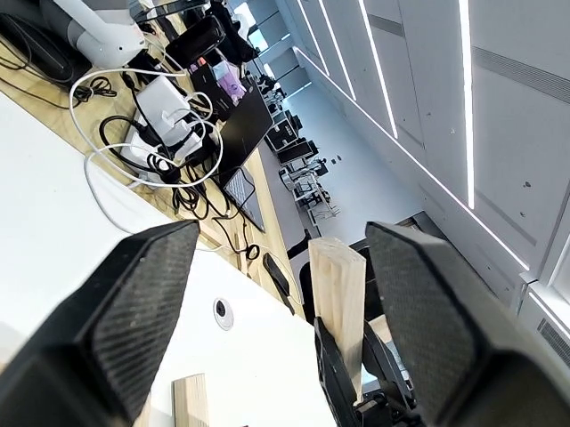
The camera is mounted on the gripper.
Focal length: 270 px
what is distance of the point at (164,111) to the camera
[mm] 499mm.
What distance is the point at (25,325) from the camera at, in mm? 224mm.
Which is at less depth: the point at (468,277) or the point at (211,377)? The point at (468,277).
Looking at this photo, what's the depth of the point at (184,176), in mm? 624mm.
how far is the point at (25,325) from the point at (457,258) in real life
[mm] 314mm.
